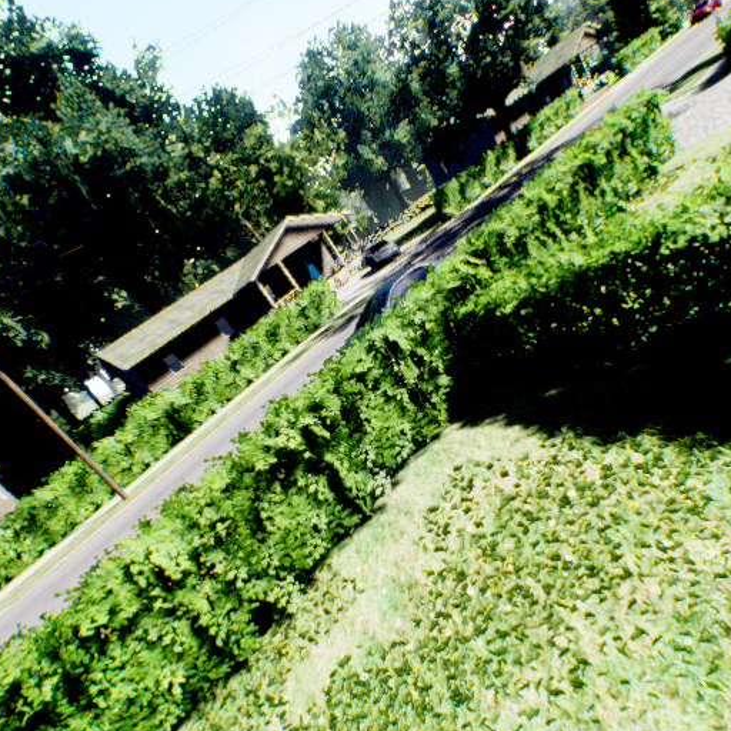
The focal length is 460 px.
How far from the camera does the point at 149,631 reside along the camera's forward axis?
5.08m

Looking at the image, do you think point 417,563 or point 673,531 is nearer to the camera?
point 673,531

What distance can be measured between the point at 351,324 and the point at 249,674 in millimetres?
16838

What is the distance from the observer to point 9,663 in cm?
444

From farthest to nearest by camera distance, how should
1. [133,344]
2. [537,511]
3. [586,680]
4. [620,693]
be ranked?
[133,344] → [537,511] → [586,680] → [620,693]

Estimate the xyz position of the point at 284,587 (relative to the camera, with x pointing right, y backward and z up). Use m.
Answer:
(-1.09, -6.07, -3.03)

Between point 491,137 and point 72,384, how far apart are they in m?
49.1

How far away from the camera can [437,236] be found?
29126 millimetres

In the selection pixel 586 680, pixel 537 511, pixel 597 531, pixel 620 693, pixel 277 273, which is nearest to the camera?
pixel 620 693

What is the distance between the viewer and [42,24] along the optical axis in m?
50.4

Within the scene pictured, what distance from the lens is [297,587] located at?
579 centimetres

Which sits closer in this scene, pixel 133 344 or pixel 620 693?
pixel 620 693

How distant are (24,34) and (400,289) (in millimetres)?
58837

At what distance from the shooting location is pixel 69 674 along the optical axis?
4617 millimetres

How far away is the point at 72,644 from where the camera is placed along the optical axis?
15.0ft

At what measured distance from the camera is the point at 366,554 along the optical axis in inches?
237

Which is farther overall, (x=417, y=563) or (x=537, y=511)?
(x=417, y=563)

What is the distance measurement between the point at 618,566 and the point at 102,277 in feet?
161

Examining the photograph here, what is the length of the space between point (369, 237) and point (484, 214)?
3952cm

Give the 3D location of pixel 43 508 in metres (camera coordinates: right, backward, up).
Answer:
(-12.91, -18.39, -5.81)

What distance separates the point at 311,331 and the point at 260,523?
2023cm

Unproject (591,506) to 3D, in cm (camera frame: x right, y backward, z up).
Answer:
(229, -447, -143)

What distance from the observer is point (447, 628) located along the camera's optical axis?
428 cm
